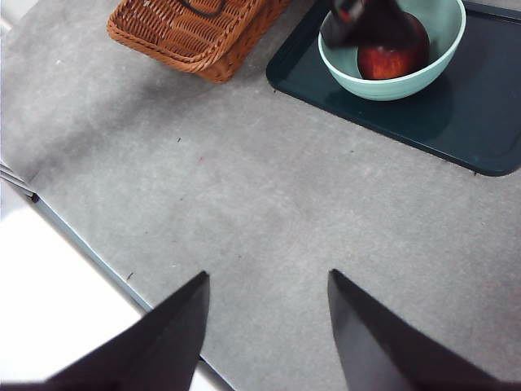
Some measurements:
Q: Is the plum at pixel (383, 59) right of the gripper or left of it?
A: right
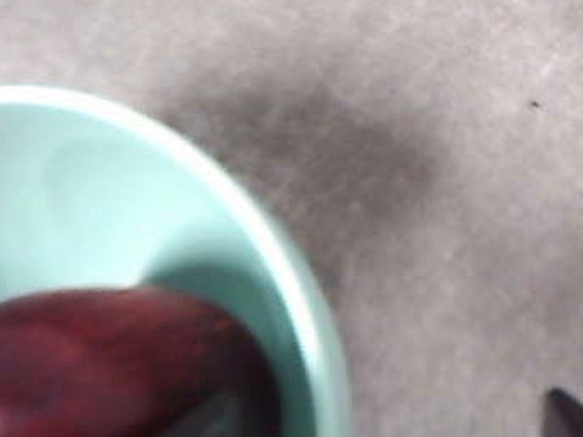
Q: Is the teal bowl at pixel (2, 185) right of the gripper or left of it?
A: left
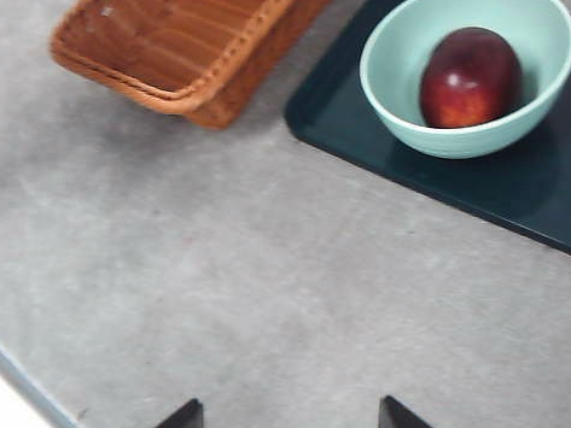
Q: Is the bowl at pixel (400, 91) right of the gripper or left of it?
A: right
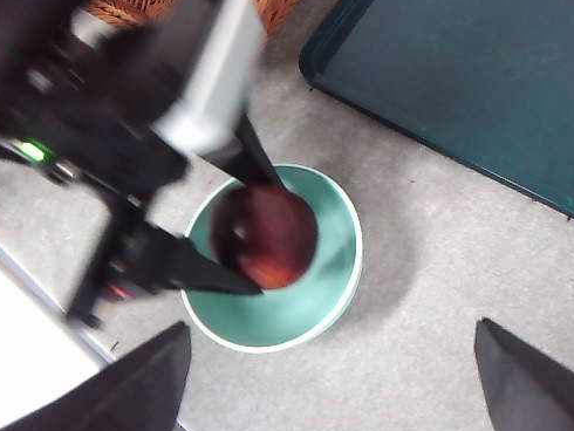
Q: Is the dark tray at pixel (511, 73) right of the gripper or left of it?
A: right
